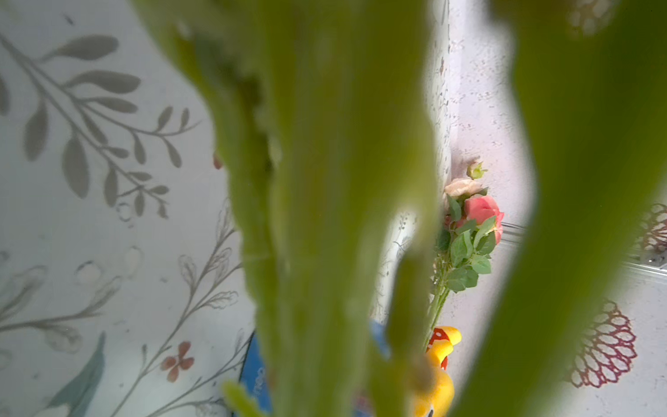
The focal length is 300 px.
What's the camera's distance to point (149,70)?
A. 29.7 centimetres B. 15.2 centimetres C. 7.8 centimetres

C

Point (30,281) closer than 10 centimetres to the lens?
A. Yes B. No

A

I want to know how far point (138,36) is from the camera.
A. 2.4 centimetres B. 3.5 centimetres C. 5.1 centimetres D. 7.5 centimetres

D

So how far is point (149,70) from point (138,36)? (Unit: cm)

0.7 centimetres

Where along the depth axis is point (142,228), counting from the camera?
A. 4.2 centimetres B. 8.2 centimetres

B

